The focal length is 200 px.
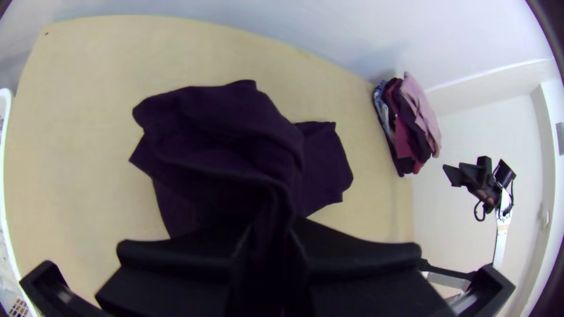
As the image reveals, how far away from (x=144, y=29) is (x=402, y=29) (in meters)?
0.641

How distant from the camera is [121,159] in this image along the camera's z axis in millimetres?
220

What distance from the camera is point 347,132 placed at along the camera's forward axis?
1.589 ft

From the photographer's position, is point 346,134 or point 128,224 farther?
point 346,134

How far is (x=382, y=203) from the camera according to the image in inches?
21.46

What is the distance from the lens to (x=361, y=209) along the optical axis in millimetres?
476

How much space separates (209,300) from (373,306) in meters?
0.034

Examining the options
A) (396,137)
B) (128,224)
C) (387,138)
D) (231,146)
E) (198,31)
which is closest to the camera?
(231,146)

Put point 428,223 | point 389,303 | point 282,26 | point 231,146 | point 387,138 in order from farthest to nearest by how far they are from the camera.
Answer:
point 428,223
point 387,138
point 282,26
point 231,146
point 389,303

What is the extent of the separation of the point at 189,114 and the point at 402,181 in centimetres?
80.9

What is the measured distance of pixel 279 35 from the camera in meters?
0.448

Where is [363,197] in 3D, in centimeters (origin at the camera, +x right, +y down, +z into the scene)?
(25.5, 9.3, 49.0)

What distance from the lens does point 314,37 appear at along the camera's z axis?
466mm

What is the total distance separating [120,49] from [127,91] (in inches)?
3.42

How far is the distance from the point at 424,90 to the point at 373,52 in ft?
1.950

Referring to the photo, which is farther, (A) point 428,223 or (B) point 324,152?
(A) point 428,223

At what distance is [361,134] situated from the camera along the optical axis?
0.521 metres

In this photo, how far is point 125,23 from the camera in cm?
22.5

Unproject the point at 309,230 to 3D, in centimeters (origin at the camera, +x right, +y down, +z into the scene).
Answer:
(1.5, 2.4, 6.8)

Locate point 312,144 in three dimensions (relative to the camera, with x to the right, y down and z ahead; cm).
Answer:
(8.6, -3.5, 37.9)

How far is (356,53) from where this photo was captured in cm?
54.3

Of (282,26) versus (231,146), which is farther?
(282,26)

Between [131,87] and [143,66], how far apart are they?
1.61 inches
